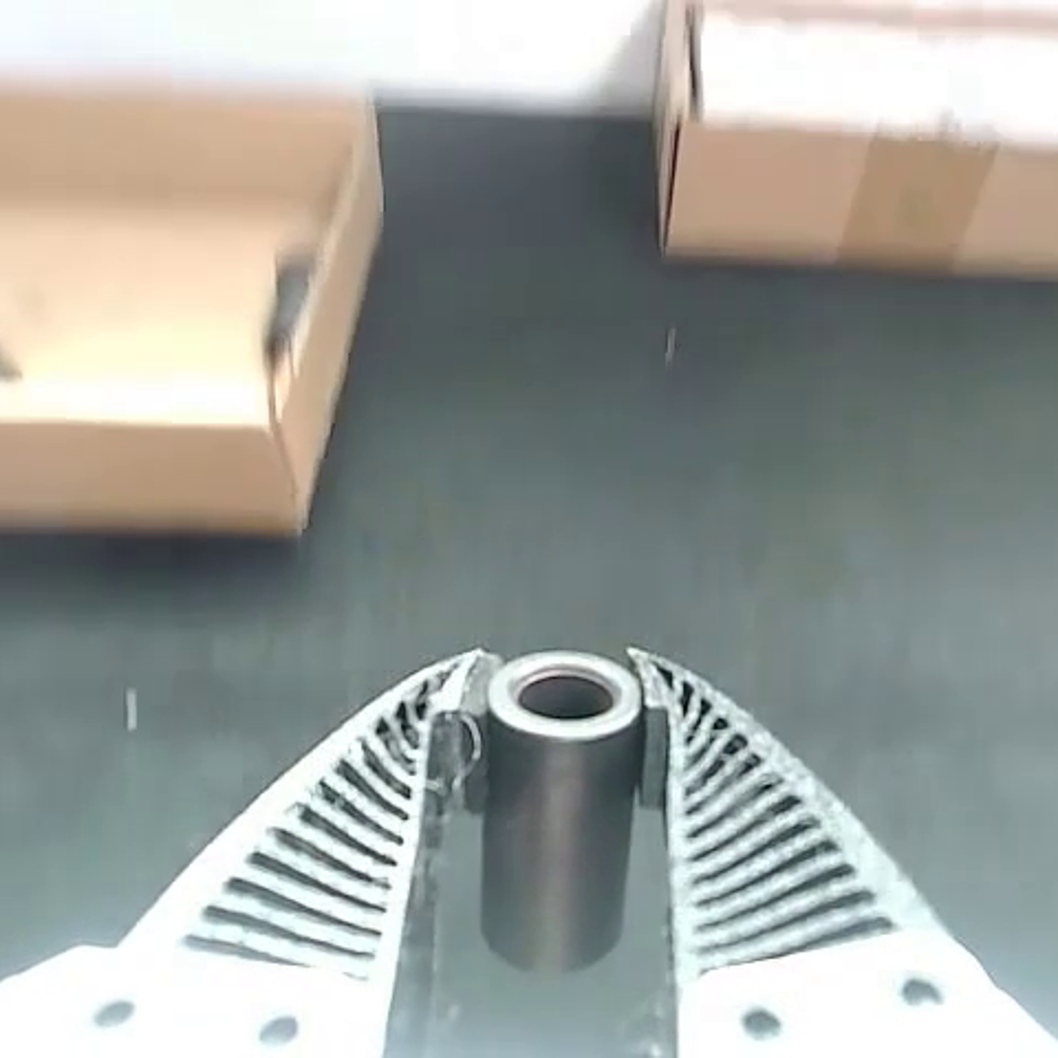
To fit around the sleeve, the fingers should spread 2 centimeters.
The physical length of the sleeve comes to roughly 4 centimeters.
